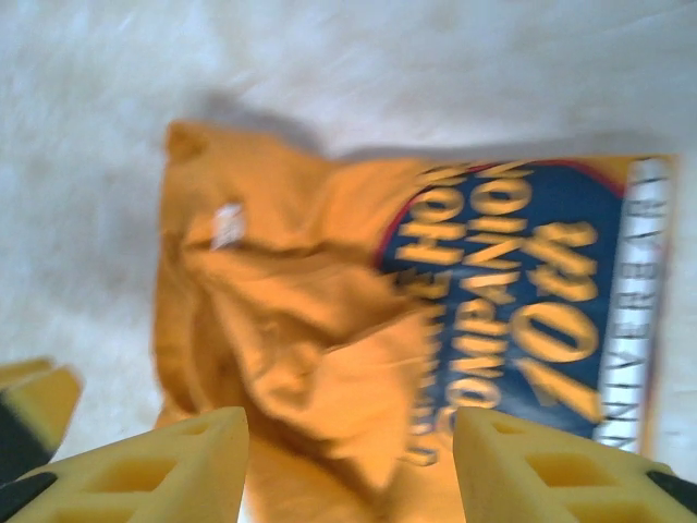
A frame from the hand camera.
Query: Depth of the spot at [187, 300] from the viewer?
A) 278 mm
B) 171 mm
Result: A
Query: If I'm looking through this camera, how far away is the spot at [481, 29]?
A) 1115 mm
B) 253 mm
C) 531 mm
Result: B
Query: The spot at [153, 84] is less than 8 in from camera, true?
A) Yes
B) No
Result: B
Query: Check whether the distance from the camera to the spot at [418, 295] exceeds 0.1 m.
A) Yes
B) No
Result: A
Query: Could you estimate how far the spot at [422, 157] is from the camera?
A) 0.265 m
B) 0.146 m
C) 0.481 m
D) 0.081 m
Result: A
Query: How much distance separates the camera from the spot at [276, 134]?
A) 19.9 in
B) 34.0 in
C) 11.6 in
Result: C
